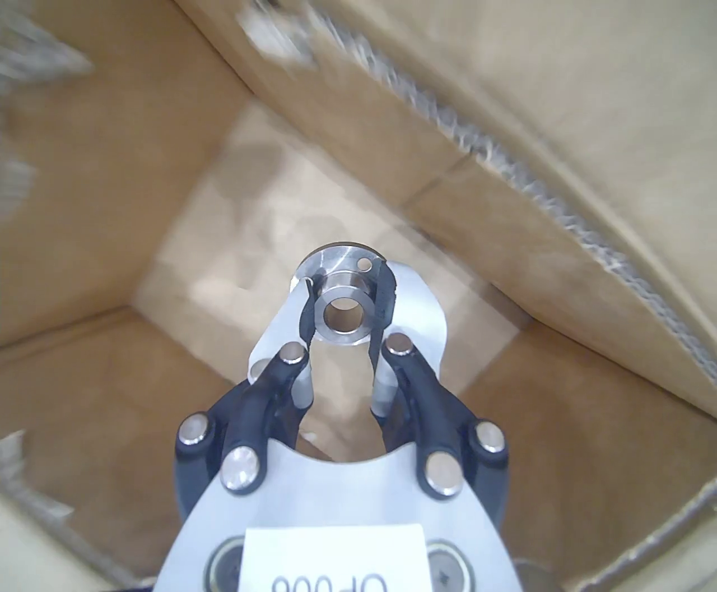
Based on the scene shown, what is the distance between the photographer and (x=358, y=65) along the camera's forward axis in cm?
6.2

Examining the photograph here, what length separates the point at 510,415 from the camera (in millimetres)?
180

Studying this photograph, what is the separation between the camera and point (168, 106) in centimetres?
14.1

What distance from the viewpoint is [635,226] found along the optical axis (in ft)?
0.175

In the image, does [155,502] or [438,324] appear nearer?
[438,324]

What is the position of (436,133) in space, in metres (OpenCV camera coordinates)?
(0.022, -0.039, 0.066)

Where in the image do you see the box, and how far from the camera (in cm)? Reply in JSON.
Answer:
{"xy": [102, 214], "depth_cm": 15.3}

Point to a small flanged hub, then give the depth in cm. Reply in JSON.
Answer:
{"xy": [336, 259], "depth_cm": 12.9}

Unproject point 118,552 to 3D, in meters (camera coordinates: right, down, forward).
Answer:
(-0.118, 0.133, 0.123)

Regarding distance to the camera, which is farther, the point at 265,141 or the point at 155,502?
the point at 265,141

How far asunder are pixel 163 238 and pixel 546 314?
295 millimetres

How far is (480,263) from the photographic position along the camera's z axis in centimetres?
17.3

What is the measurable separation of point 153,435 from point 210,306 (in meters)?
0.106

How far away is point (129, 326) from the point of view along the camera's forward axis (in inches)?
9.21

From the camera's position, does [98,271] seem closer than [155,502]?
No

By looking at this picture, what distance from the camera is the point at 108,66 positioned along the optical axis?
10.3 centimetres

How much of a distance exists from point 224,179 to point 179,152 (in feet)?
0.155

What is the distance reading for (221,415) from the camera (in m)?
0.076

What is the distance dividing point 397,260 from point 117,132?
18.9cm
